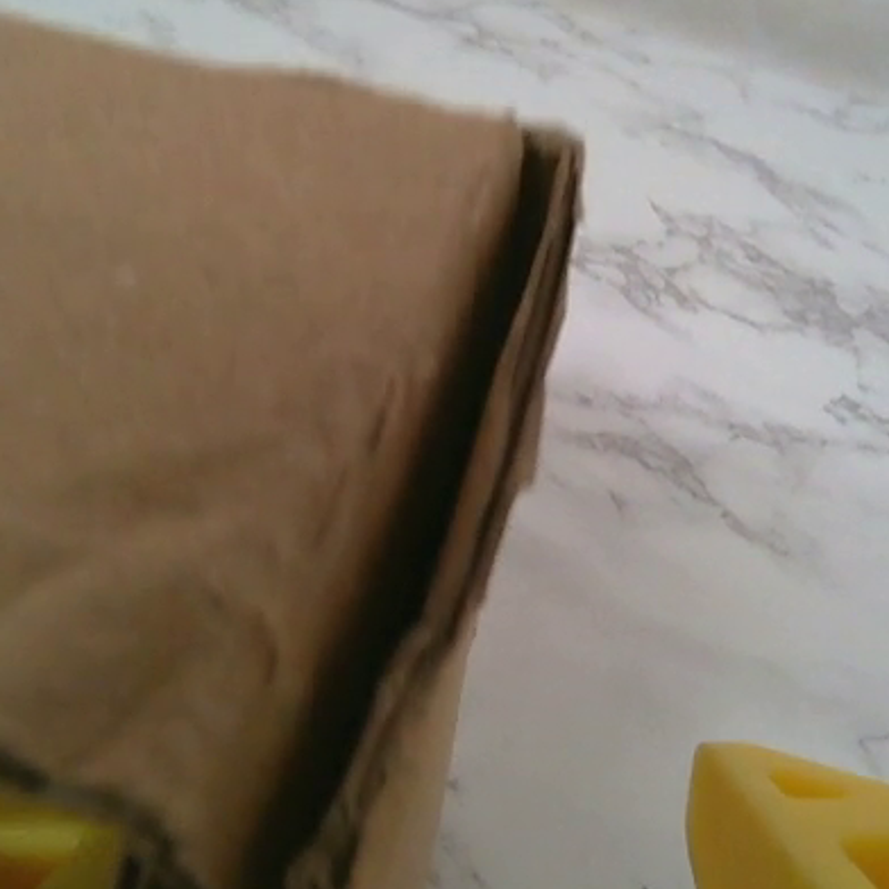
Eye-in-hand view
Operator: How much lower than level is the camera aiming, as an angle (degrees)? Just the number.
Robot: 51
